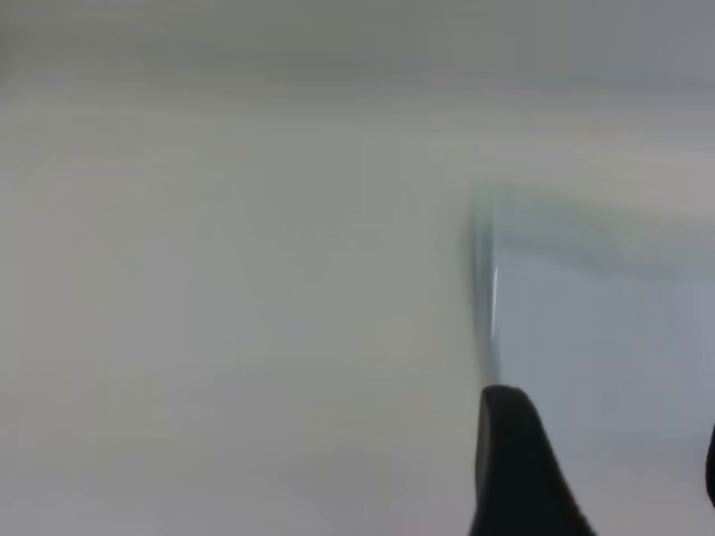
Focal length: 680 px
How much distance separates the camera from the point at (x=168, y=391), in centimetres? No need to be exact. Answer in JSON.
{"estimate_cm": 56}
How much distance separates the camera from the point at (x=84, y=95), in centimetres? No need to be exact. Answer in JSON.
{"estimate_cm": 72}
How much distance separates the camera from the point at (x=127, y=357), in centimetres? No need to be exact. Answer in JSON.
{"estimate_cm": 58}
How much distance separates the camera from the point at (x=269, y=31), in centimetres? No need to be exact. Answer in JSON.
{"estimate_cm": 70}
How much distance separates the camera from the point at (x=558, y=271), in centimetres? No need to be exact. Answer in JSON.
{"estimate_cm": 69}
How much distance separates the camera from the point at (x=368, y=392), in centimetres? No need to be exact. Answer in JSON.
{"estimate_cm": 59}
